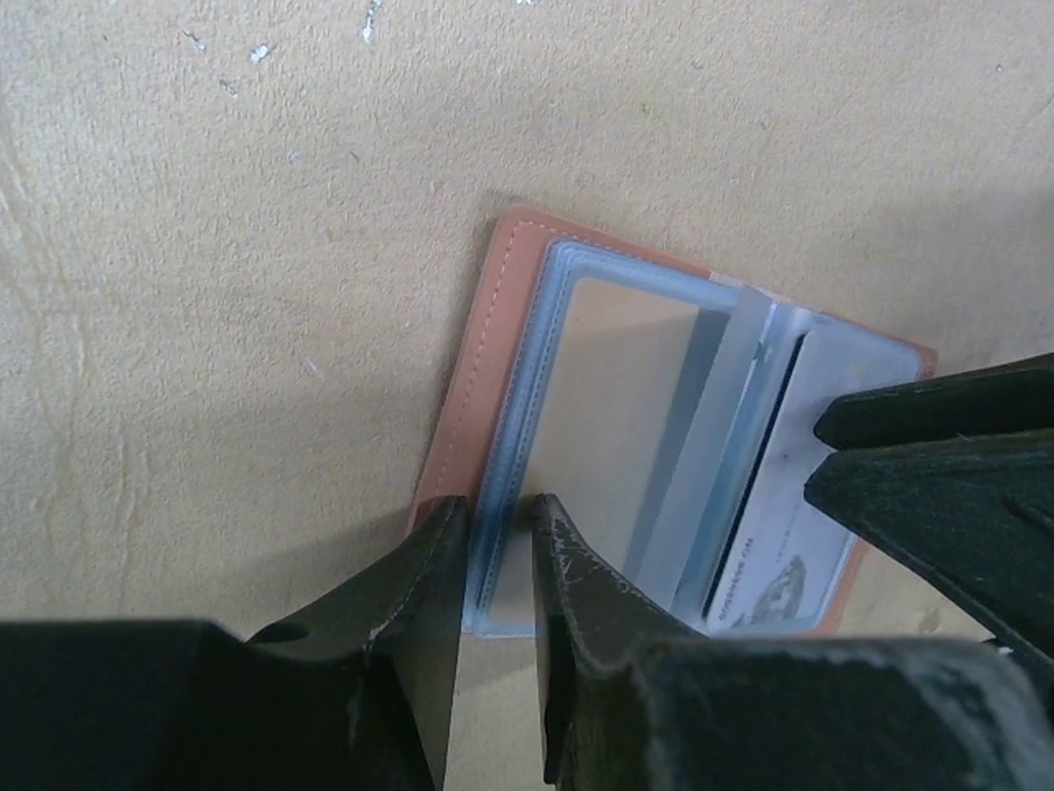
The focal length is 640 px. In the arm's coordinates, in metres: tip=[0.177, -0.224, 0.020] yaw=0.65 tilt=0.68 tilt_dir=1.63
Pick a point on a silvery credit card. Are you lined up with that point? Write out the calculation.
Silvery credit card: pixel (778, 577)
Spot straight below the gripper: (493, 502)
Error right in the picture ≈ 0.085 m
Error up in the picture ≈ -0.036 m
Picture right, in the arm's axes = (cos(yaw), sin(yaw)) = (cos(0.65), sin(0.65)) = (0.796, 0.605)
Picture up, in the arm's axes = (-sin(yaw), cos(yaw)) = (-0.605, 0.796)
Move = error right · picture right + error up · picture up = 0.085 · (0.796, 0.605) + (-0.036) · (-0.605, 0.796) = (0.089, 0.023) m
Target = tip + move = (0.177, -0.224) + (0.089, 0.023) = (0.266, -0.201) m
Distance to move = √(0.089² + 0.023²) = 0.092 m
Lined up (within 0.02 m)? 0.092 ≥ 0.02, so no
